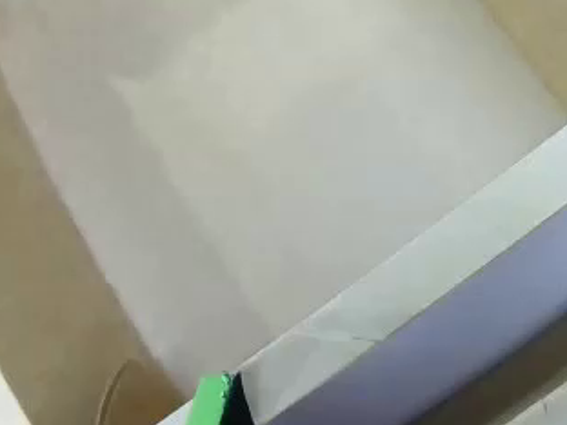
Q1. Give me the depth of the box near (233, 106). In inches, please. Answer in JSON.
A1. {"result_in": 10.0}

Q2. what is distance of the spot at pixel (266, 380) to the camera
In inches, please. Answer in JSON.
A2. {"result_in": 6.2}

Q3. Of the spot at pixel (35, 91) and the spot at pixel (515, 356), which has the smaller depth? Answer in JSON.
A3. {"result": "spot at pixel (515, 356)"}

Q4. Need depth of the spot at pixel (255, 271) from the camera. In inches, please. Answer in JSON.
A4. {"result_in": 9.8}

Q5. Estimate the camera's range to the spot at pixel (318, 224). In inches, please. Answer in JSON.
A5. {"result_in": 9.6}

Q6. how far is it the spot at pixel (35, 91) to the spot at pixel (244, 347)
In inches, please. Answer in JSON.
A6. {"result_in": 5.8}

Q7. I want to know how far the spot at pixel (244, 347) is from the camera. In inches, please. Answer in JSON.
A7. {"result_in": 9.8}

